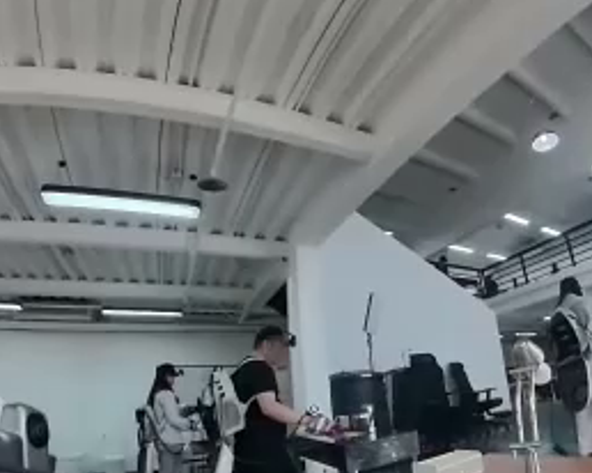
sensor-to-spot at pixel 379,51 distance: 1.9 m
the spot at pixel 333,26 depth from viewpoint: 1.8 m
the spot at pixel 138,95 distance from viewpoint: 2.0 m
the spot at pixel 421,97 z distance from camera: 2.0 m
the spot at pixel 377,469 depth value: 1.6 m
which nearer the spot at pixel 292,118 or the spot at pixel 469,17: the spot at pixel 469,17
est. distance the spot at pixel 292,118 to the spot at pixel 379,51: 0.7 m
